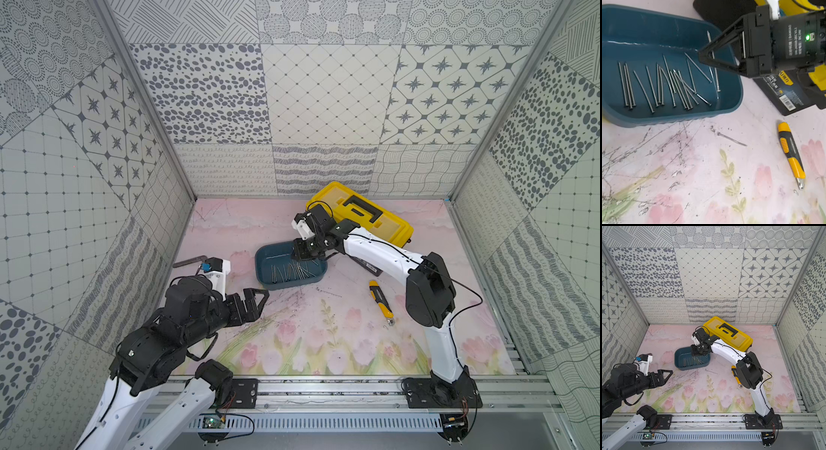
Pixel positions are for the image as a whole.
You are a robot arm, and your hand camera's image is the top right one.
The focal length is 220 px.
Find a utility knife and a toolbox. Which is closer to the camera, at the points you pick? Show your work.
Utility knife: pixel (792, 156), depth ≈ 51.9 cm
Toolbox: pixel (821, 81), depth ≈ 42.8 cm
Comparison: 42.8 < 51.9
Closer to the camera: toolbox
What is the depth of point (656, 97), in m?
0.376
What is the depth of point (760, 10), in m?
0.222
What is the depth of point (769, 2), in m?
0.242
